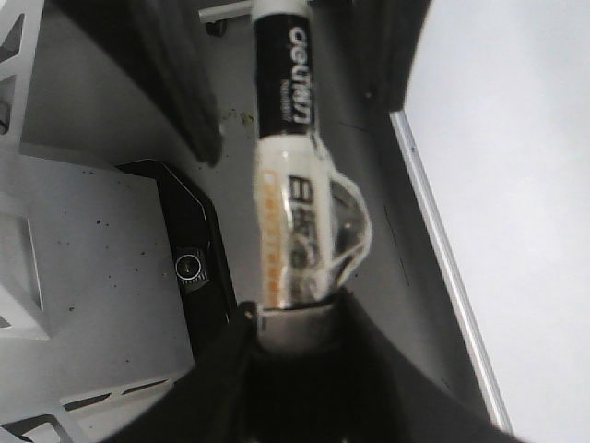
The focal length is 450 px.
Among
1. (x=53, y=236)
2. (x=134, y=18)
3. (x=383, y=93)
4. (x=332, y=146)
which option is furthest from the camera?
(x=332, y=146)

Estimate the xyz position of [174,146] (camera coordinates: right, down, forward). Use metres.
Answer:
(-0.289, -0.159, 1.118)

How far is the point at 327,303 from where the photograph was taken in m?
0.106

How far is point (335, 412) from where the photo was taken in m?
0.092

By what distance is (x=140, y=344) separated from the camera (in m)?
0.677

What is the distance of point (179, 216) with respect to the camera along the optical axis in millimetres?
945

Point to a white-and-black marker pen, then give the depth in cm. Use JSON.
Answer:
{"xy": [290, 211], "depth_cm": 10.8}

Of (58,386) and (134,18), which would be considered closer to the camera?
(134,18)

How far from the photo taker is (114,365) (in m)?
0.607

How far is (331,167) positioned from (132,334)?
63.1 cm

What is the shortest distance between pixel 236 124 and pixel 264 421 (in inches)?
43.09

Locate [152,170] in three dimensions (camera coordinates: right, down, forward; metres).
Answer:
(-0.292, -0.085, 0.952)

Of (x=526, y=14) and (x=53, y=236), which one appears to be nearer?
(x=526, y=14)

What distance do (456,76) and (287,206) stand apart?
1.100 ft

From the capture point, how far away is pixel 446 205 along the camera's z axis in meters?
0.414

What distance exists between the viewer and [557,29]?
1.055 ft

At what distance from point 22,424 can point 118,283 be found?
0.802ft

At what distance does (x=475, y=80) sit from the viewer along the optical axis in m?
0.377
